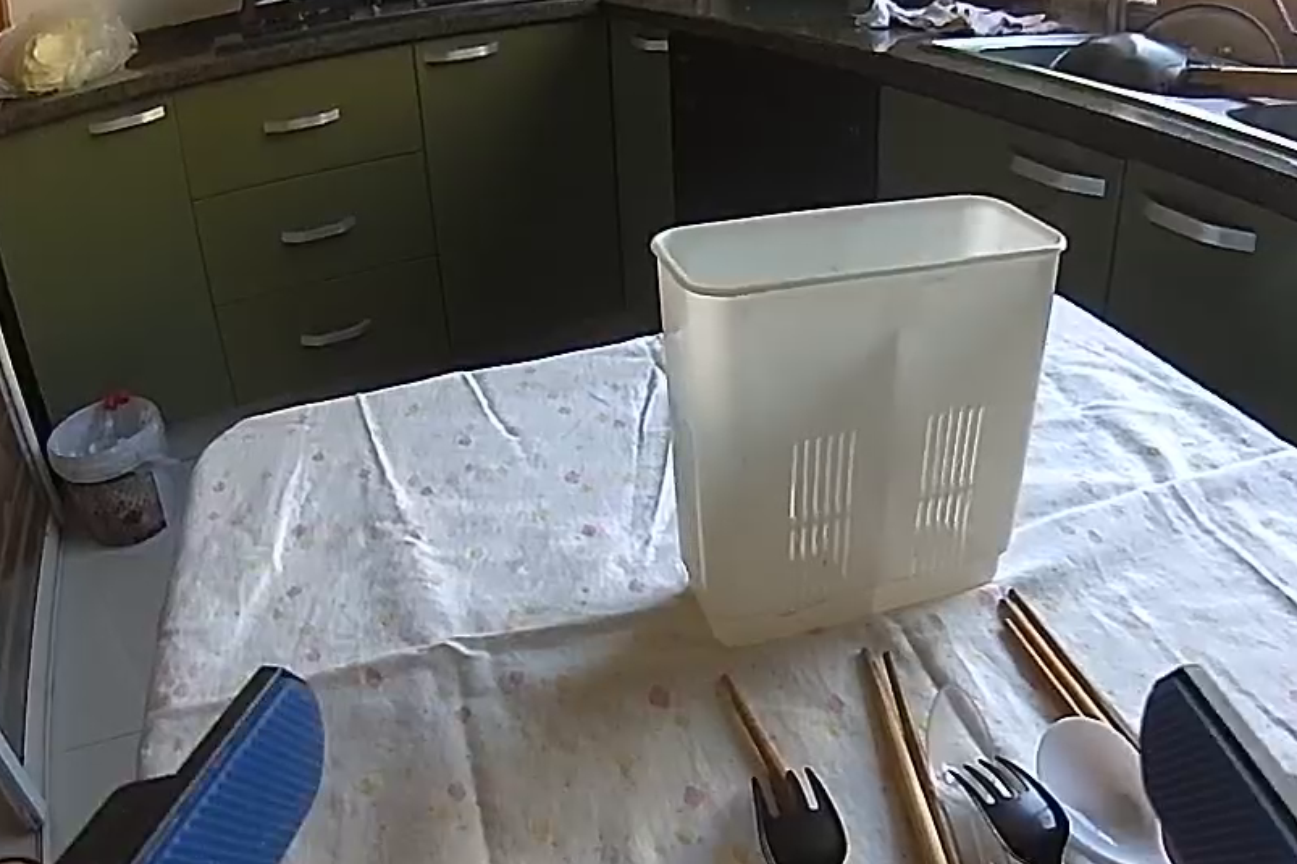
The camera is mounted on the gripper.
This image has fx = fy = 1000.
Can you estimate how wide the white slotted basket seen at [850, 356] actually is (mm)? That'd be about 141 mm.
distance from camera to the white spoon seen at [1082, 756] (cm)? Maybe 33.3 cm.
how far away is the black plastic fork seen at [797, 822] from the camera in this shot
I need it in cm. Approximately 30.3 cm.
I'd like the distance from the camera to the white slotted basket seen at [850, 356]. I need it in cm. Its depth is about 34.1 cm.
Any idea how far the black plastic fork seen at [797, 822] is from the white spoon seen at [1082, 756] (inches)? The distance is about 4.4 in.
